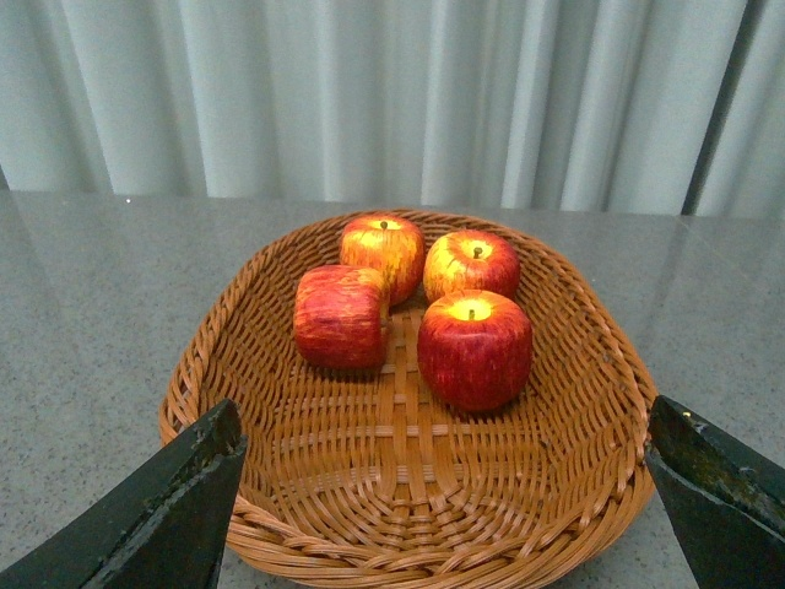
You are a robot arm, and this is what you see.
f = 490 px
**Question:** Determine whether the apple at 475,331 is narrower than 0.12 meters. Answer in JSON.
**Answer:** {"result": true}

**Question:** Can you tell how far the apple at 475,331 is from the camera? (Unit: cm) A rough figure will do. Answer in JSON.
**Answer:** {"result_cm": 26}

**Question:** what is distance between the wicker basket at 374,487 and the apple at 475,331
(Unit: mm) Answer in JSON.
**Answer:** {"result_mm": 97}

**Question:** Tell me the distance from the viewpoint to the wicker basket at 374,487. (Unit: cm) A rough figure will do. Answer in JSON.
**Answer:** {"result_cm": 25}

